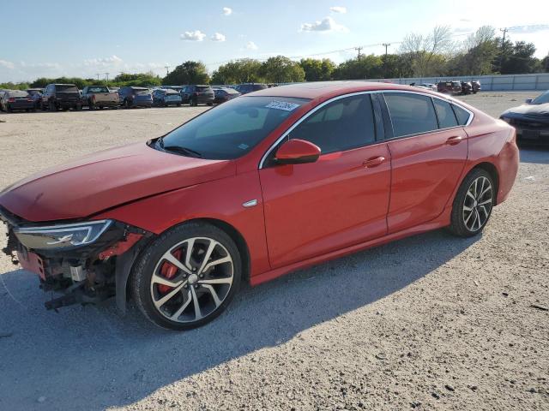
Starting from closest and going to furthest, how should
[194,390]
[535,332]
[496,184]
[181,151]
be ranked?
[194,390] < [535,332] < [181,151] < [496,184]

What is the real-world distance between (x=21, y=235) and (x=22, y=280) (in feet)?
4.01

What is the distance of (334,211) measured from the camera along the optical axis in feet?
11.5

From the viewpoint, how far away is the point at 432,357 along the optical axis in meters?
2.74

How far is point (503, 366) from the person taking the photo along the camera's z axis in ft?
8.74

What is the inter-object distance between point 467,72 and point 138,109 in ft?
201

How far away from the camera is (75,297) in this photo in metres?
2.83

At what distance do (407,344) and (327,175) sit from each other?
1.32m

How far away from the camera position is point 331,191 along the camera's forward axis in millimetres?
3447

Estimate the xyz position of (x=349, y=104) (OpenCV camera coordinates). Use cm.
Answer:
(63, -85, 377)

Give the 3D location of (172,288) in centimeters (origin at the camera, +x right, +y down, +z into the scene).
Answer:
(-67, 55, 296)

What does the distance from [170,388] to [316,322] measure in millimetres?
1108

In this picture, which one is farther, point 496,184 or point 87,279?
point 496,184

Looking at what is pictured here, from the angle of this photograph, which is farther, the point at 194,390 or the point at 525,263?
the point at 525,263

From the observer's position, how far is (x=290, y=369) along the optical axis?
8.73 feet

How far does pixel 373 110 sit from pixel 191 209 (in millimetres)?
1907

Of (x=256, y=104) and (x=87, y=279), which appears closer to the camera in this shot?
(x=87, y=279)

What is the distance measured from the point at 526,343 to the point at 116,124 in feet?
58.0

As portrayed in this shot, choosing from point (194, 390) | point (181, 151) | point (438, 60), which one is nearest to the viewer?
point (194, 390)

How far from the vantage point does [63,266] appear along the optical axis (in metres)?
2.75

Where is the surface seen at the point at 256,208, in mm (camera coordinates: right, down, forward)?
(-128, 21, 3119)

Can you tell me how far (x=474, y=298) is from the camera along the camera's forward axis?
3455 millimetres

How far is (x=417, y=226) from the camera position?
13.7ft
